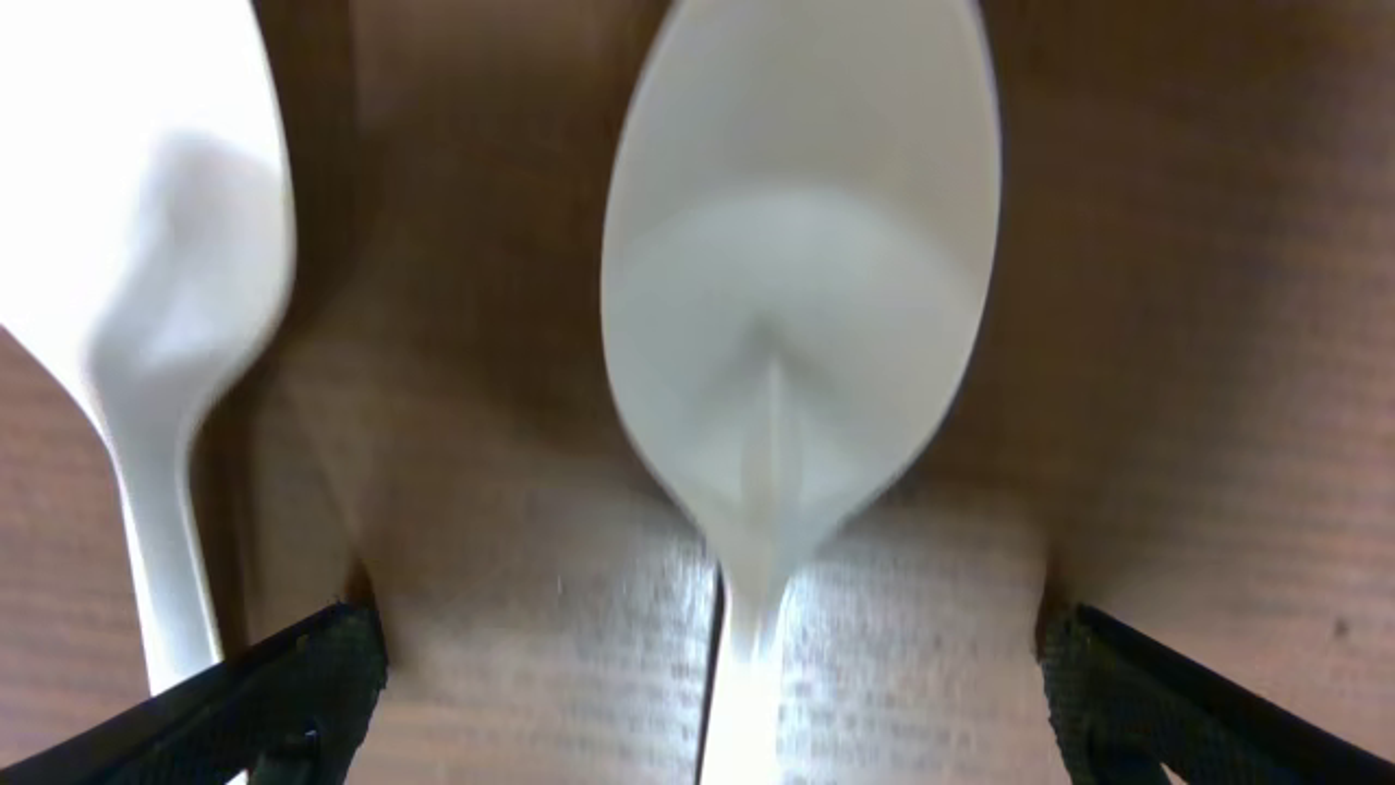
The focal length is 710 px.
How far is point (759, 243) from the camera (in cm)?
7.1
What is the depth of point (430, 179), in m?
0.075
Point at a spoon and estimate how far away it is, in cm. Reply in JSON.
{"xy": [801, 216], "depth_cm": 7.1}
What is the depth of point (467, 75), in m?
0.071
